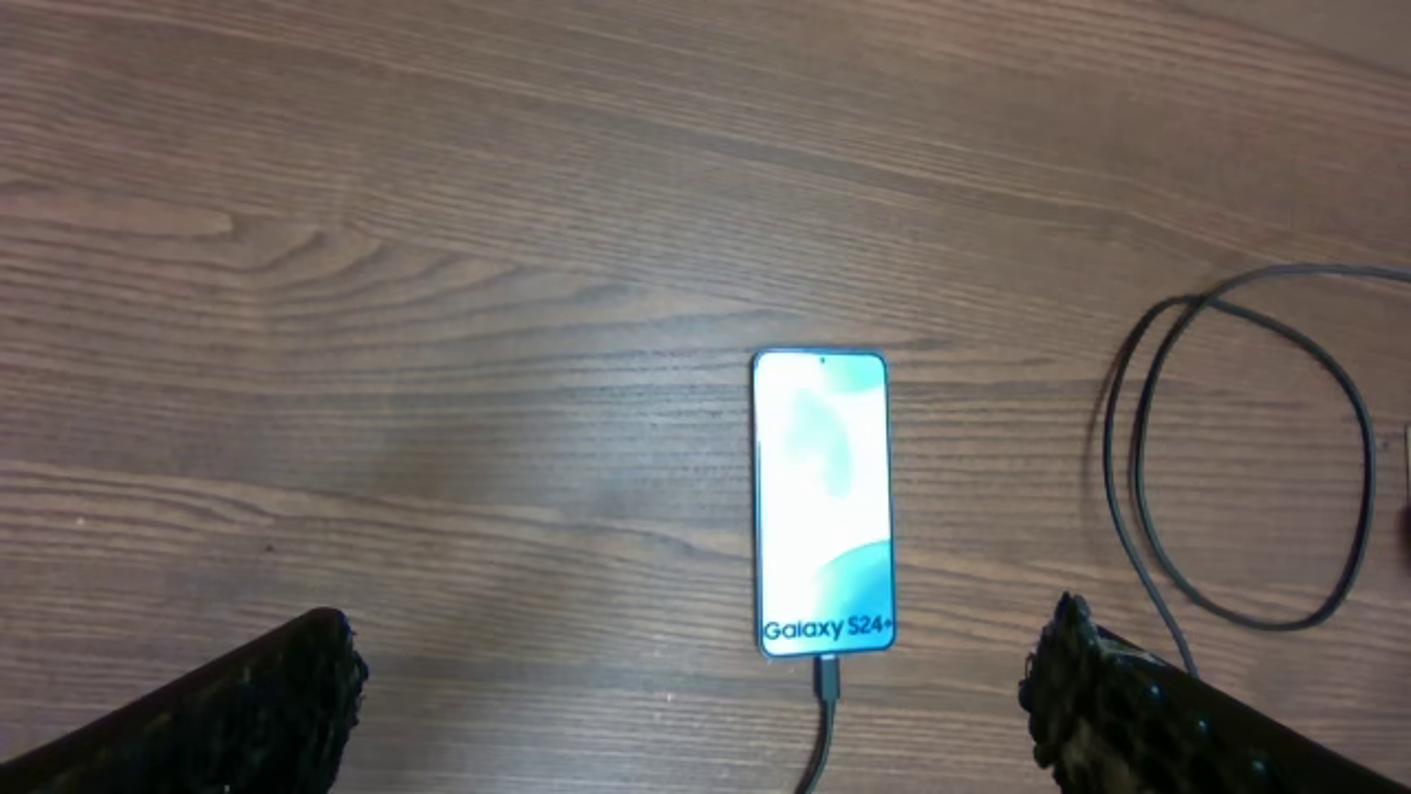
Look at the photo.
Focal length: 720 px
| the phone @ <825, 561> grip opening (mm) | 73 |
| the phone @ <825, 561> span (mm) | 156 |
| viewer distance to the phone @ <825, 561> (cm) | 37.1 |
